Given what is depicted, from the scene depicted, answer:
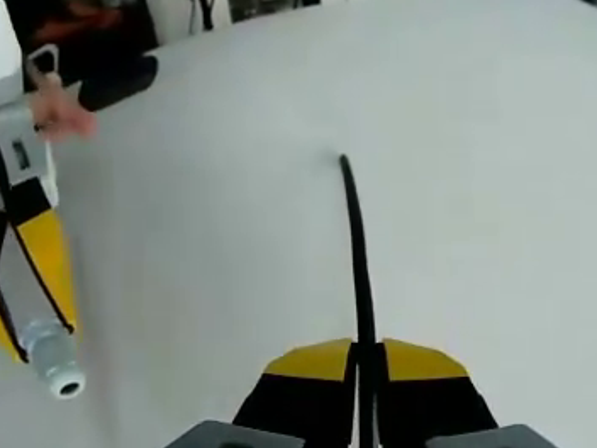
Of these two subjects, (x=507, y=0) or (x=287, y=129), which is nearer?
(x=287, y=129)

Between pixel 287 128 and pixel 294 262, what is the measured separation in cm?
11.3

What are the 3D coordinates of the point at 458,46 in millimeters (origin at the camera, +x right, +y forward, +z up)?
(162, 310, 179)

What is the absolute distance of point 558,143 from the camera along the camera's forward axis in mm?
208

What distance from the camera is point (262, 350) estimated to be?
158 mm

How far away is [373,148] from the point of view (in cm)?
22.9

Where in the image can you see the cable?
[355, 238]

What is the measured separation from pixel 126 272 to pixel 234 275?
6.9cm

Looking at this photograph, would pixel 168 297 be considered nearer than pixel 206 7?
Yes

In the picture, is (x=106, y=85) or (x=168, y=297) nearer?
(x=168, y=297)

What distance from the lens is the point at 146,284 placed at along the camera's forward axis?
187mm

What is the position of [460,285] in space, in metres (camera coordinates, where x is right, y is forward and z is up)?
(0.077, 0.161, -0.032)

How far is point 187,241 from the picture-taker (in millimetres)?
202

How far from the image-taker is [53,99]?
0.178 metres

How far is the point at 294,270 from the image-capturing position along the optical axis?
0.596 ft

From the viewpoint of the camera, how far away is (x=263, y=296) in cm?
17.5

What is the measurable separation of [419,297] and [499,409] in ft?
0.217

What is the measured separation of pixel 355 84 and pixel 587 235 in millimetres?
214
